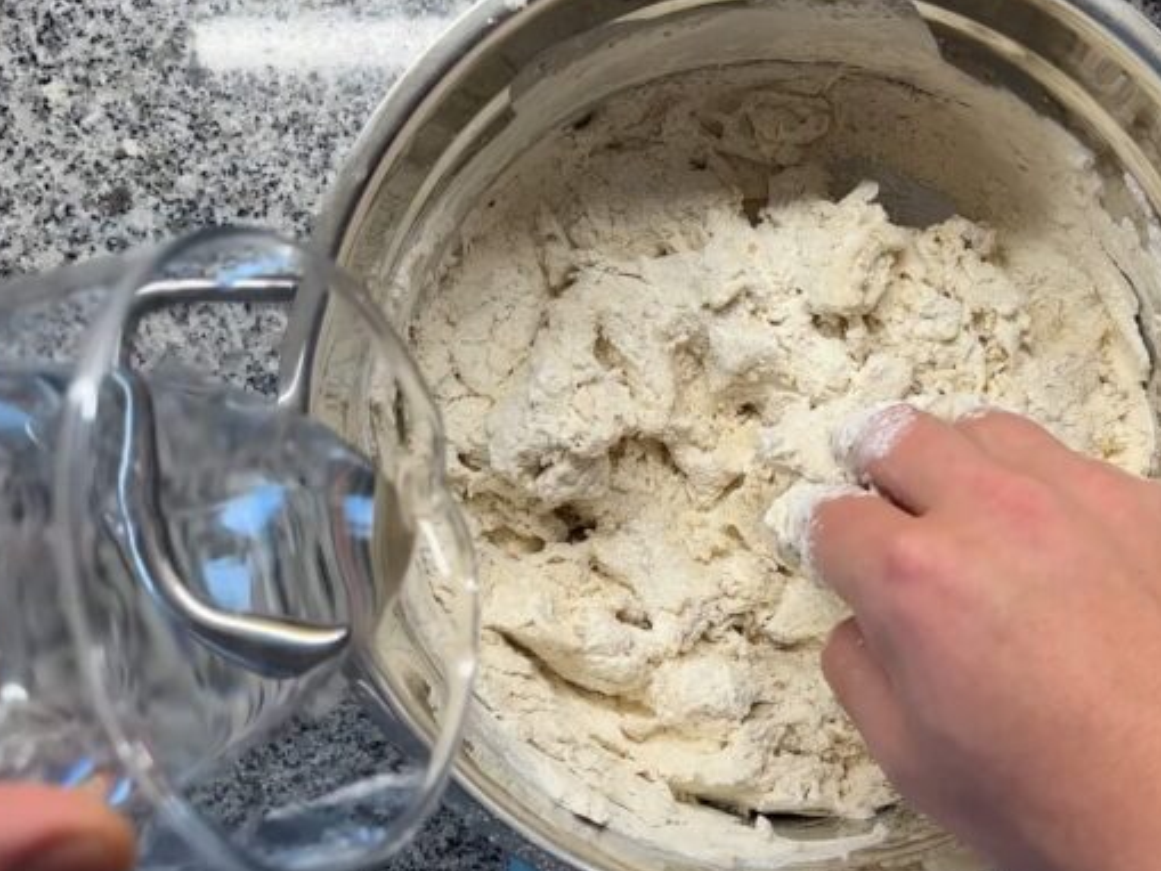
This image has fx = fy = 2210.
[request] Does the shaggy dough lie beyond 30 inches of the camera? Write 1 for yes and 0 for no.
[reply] 0
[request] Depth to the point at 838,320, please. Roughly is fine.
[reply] 26 inches.
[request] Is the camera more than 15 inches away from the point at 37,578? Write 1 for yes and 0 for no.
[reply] 1
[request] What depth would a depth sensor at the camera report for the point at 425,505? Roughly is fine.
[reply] 22 inches.
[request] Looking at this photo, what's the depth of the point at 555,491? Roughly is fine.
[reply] 25 inches.
